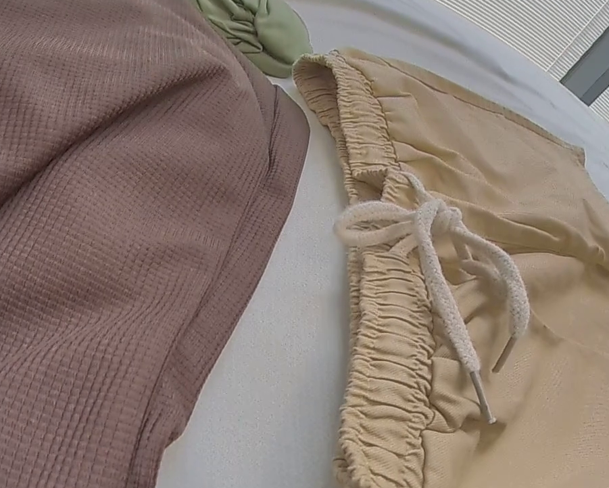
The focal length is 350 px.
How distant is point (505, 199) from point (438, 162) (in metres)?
0.06

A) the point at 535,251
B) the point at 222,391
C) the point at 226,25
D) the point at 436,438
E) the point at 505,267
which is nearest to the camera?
the point at 436,438

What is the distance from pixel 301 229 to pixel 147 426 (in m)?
0.12

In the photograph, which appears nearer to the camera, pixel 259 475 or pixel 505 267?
pixel 259 475

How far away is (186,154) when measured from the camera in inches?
6.12

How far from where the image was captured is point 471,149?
24.3cm

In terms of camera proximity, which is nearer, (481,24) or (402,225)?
(402,225)

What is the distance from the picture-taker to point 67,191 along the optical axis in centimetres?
12.0

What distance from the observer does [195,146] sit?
16.0cm

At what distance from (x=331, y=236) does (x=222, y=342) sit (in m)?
0.08

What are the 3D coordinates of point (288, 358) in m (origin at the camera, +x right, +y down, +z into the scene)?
(-0.007, 0.045, 0.136)

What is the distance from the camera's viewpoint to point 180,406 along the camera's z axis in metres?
0.10

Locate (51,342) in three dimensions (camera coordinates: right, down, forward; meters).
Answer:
(-0.077, 0.025, 0.093)

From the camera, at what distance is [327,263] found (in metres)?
0.17

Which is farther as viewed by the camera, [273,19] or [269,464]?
[273,19]

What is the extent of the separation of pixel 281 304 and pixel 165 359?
2.38 inches

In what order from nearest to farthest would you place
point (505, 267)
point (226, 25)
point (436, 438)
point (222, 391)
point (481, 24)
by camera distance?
point (436, 438) < point (222, 391) < point (505, 267) < point (226, 25) < point (481, 24)

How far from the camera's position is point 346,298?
6.43 inches

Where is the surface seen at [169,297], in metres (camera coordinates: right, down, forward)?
(-0.048, 0.017, 0.121)

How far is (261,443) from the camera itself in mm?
110

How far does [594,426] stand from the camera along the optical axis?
0.503ft

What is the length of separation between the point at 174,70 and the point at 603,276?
363 millimetres

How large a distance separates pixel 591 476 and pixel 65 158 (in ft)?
1.00
